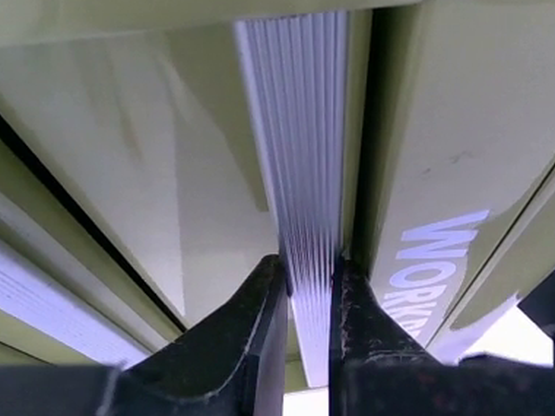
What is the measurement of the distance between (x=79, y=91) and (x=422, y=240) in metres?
0.075

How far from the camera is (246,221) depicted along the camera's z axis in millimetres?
126

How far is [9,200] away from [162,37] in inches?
1.99

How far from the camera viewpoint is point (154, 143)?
0.097 metres

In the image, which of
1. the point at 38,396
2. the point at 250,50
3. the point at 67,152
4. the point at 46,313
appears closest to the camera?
the point at 38,396

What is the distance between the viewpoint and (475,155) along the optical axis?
93mm

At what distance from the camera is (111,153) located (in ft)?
0.327

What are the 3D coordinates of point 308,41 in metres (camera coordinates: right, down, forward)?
(0.004, -0.020, 0.069)

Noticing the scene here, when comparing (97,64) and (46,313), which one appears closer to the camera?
(97,64)

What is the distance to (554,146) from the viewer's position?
0.303ft

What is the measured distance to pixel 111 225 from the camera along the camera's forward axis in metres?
0.124

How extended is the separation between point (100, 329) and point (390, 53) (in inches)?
4.89

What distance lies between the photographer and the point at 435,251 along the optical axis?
5.12 inches

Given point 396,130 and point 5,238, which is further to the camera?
point 5,238

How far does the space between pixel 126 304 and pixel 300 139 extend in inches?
3.81

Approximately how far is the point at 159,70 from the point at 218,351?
41mm

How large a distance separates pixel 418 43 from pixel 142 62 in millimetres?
36

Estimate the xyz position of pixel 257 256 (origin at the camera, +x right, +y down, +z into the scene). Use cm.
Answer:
(-0.5, 1.2, 14.4)

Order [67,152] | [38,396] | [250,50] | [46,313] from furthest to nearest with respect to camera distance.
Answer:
[46,313]
[67,152]
[250,50]
[38,396]

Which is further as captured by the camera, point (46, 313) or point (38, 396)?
point (46, 313)

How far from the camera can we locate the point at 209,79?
8.1 centimetres

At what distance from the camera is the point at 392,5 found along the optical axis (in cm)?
6.2

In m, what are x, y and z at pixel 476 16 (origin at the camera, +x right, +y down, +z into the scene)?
(0.023, -0.022, 0.064)
